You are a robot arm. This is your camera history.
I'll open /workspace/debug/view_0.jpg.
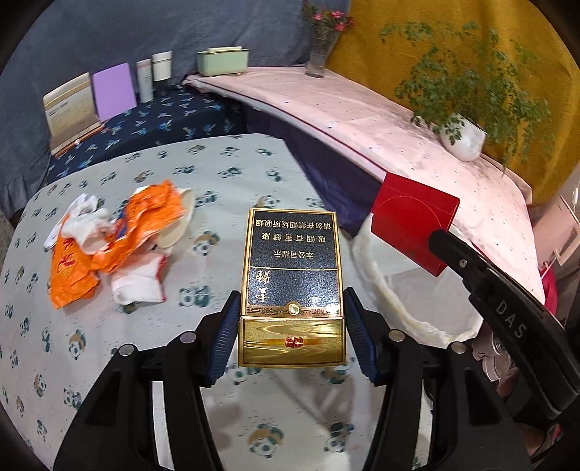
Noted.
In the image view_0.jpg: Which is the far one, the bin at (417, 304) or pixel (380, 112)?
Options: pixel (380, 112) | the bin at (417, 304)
pixel (380, 112)

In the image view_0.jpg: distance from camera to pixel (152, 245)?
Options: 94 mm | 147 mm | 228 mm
228 mm

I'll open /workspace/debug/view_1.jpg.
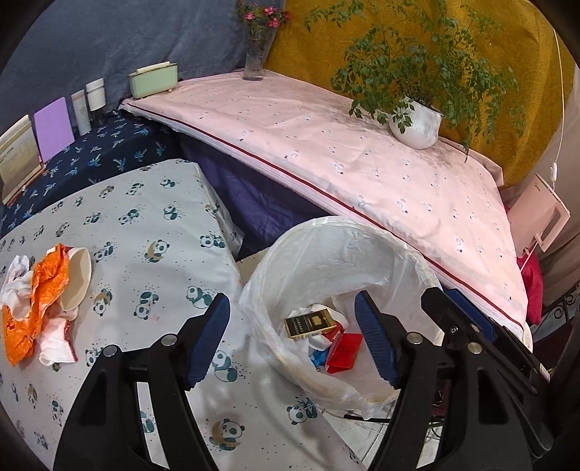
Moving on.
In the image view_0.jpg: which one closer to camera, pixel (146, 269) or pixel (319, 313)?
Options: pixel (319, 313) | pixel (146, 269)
pixel (319, 313)

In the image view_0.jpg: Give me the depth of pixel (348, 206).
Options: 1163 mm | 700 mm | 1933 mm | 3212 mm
700 mm

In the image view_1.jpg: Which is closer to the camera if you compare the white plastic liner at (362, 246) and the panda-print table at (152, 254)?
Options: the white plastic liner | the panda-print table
the panda-print table

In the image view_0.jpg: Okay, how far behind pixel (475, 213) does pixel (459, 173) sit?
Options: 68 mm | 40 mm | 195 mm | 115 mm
115 mm

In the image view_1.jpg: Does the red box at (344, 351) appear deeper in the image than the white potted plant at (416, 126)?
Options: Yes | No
No

